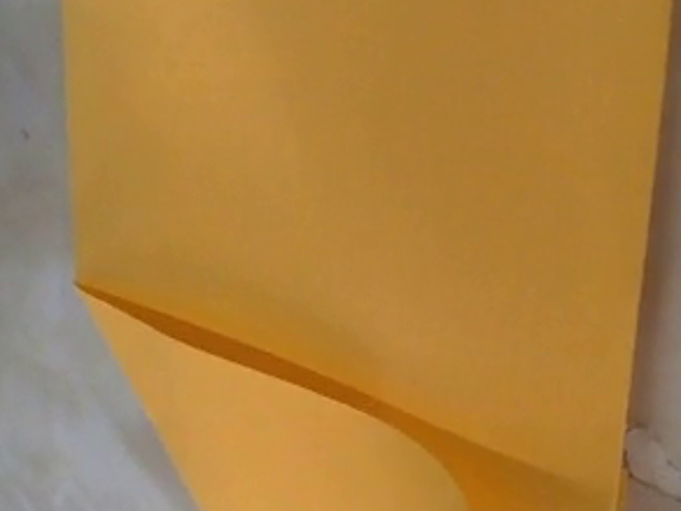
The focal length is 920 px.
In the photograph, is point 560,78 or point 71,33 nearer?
point 560,78

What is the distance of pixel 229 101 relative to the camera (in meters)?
0.12

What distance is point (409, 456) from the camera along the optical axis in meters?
0.11

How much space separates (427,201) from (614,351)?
0.088 feet

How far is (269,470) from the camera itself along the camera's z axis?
131 mm

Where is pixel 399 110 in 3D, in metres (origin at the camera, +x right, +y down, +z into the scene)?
(0.007, -0.016, 0.104)

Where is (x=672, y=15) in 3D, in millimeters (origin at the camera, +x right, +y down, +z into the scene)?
(31, -22, 83)

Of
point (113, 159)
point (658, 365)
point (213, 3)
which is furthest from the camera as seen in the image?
point (113, 159)

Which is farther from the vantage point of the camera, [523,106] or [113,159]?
[113,159]

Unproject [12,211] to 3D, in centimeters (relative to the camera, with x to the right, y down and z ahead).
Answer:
(-5.5, -0.7, 16.5)

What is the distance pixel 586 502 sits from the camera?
0.318 feet

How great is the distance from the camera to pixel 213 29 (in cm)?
12.2

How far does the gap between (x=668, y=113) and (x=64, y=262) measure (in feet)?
0.35

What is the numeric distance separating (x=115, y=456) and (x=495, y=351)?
8.3 cm

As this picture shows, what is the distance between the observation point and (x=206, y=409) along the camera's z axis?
0.454 ft

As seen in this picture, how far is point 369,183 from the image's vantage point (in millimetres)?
109

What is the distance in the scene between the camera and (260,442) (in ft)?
0.43

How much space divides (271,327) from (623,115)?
0.06 metres

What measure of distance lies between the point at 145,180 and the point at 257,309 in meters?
0.03

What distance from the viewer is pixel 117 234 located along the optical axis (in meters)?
0.14

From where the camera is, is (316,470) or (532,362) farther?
(316,470)

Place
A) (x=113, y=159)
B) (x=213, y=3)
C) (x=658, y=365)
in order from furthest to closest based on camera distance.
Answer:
(x=113, y=159)
(x=213, y=3)
(x=658, y=365)

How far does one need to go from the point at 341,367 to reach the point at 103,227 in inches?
1.98
